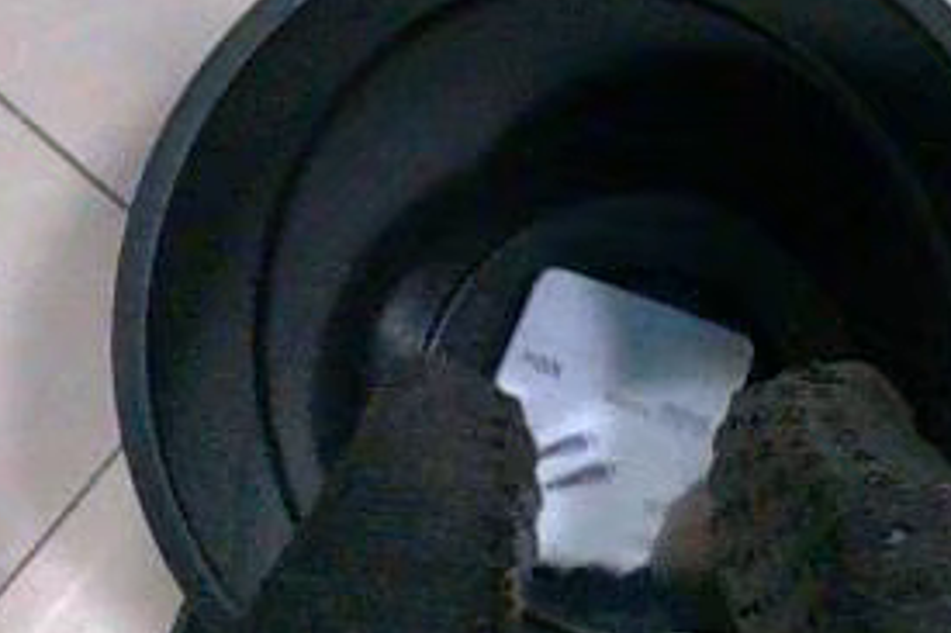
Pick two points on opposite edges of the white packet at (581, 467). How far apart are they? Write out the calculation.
True size ~ 12.0 cm
Edge pixels: (542, 562), (653, 297)
Apparent size = sqrt((653 - 542)**2 + (562 - 297)**2) = 287 px
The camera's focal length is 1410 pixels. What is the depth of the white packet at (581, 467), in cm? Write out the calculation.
Depth = focal length * true size / apparent size = 1410 * 12.0 / 287 = 59.0 cm
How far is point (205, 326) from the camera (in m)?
0.420
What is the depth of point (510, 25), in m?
0.444
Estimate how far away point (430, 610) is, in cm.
6.8
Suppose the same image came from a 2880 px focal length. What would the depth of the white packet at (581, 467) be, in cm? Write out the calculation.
Depth = focal length * true size / apparent size = 2880 * 12.0 / 287 = 120.4 cm
